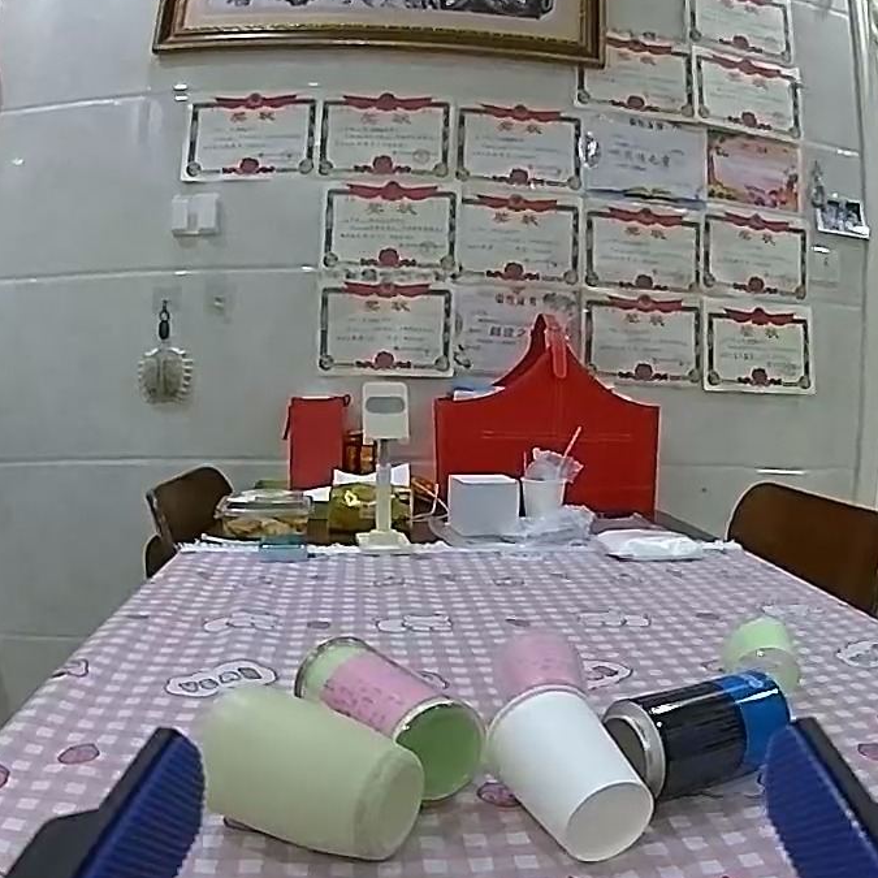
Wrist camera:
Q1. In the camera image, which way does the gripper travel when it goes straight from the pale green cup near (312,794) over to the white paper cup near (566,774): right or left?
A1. right

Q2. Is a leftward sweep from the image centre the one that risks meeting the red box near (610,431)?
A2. no

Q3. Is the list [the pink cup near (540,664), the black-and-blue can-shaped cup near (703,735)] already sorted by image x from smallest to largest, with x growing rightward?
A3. yes

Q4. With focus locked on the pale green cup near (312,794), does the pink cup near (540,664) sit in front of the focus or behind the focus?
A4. behind the focus

